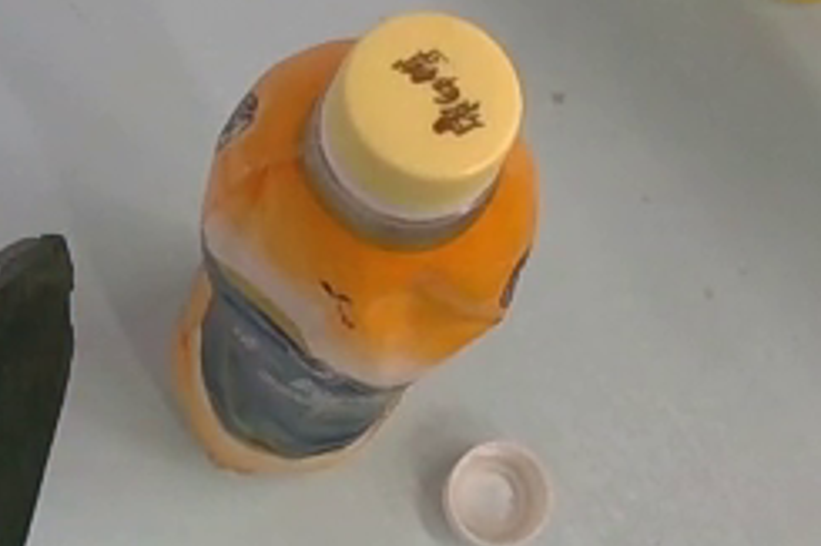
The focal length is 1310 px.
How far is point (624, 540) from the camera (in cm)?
40.1
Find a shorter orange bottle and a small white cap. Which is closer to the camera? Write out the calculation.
Shorter orange bottle: pixel (366, 232), depth ≈ 21.8 cm
Small white cap: pixel (500, 490), depth ≈ 39.4 cm
Compare the depths: 21.8 < 39.4
Closer to the camera: shorter orange bottle
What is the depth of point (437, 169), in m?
0.200
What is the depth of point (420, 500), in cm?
39.1
